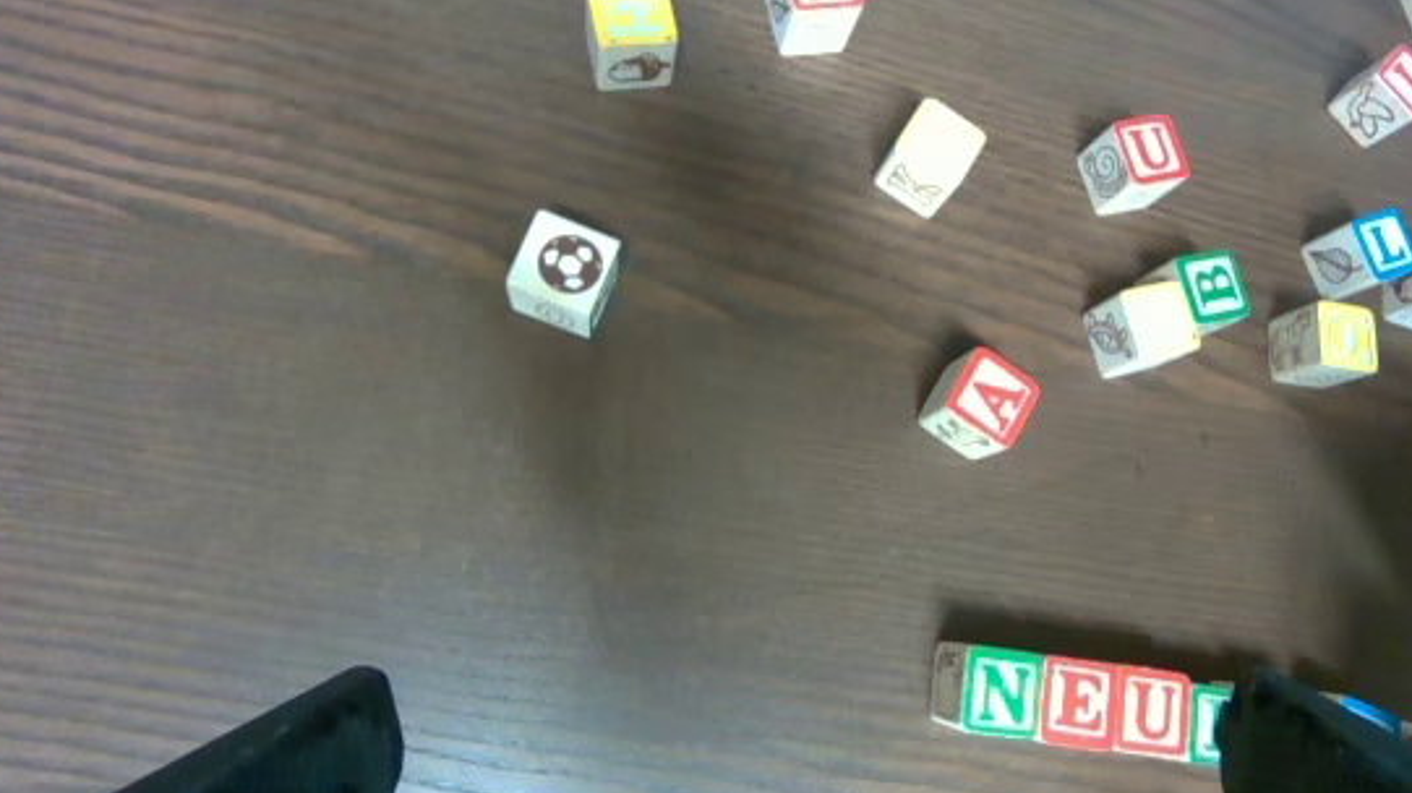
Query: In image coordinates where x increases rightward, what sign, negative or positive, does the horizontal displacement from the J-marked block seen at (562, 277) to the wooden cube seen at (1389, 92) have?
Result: Positive
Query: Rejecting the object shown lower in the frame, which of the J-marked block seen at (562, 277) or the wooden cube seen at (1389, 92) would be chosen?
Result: The wooden cube
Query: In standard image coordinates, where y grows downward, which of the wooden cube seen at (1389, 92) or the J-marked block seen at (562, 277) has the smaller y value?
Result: The wooden cube
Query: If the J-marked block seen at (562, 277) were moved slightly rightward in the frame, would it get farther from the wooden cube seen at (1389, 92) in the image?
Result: No
